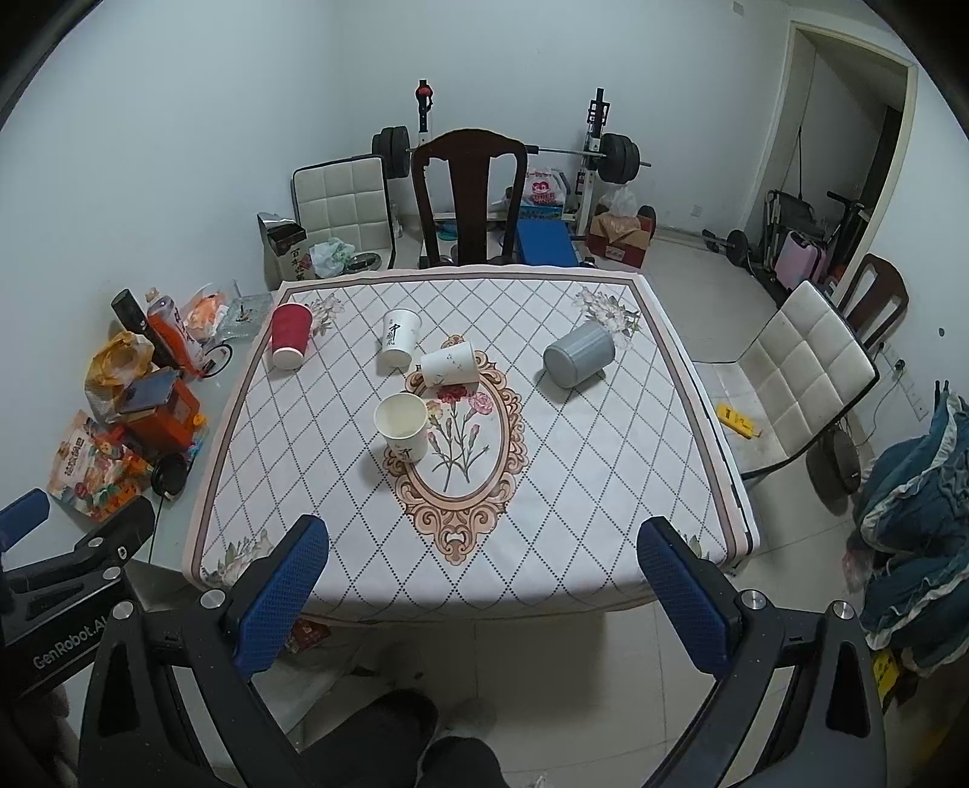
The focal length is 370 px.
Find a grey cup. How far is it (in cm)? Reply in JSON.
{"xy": [587, 348], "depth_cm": 58.1}
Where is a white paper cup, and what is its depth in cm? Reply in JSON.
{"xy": [401, 414], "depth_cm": 49.5}
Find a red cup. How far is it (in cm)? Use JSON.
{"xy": [291, 318], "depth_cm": 63.3}
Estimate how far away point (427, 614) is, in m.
0.446
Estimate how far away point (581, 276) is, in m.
0.827
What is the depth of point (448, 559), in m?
0.462
